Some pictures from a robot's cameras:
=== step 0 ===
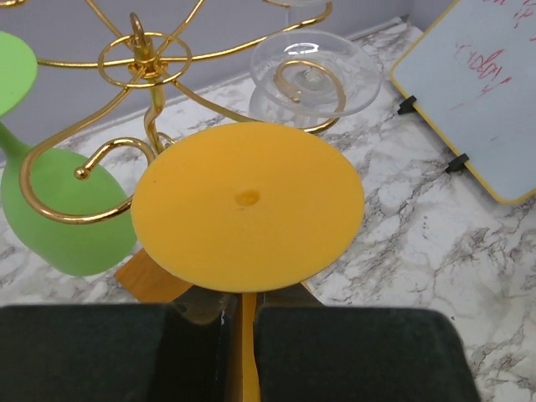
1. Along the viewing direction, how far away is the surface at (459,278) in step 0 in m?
0.475 m.
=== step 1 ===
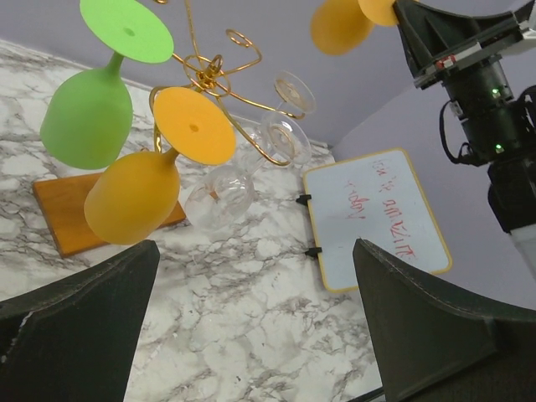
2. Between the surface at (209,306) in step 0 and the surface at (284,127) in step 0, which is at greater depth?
The surface at (284,127) in step 0.
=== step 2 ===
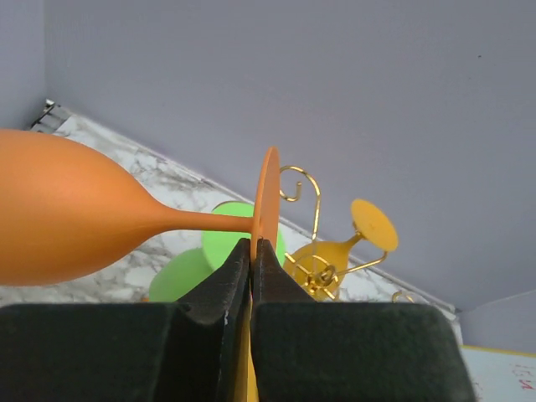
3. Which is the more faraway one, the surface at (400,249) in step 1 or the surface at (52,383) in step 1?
The surface at (400,249) in step 1.
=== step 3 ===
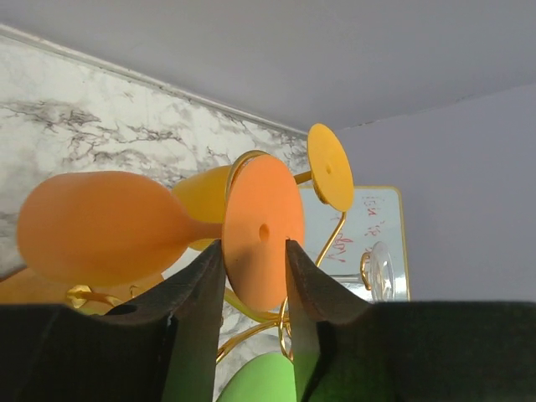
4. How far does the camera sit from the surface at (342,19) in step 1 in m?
0.428 m.
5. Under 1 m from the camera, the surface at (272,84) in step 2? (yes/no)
Yes.
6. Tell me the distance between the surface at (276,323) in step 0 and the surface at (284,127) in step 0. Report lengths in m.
0.103 m.
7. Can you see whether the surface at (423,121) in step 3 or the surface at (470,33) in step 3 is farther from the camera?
The surface at (423,121) in step 3.
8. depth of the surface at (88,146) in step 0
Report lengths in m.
0.573 m.
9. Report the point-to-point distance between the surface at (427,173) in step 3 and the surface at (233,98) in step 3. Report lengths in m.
0.541 m.
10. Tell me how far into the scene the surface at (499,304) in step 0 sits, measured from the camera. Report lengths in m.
0.458 m.
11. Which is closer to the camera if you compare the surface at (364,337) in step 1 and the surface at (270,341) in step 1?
The surface at (270,341) in step 1.
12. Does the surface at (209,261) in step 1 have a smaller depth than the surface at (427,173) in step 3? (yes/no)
Yes.
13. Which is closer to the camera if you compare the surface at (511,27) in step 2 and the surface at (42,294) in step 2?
The surface at (511,27) in step 2.
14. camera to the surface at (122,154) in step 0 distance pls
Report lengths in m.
0.566 m.
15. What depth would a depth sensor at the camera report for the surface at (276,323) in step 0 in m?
0.033 m.
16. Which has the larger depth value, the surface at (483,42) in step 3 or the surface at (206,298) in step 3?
The surface at (483,42) in step 3.
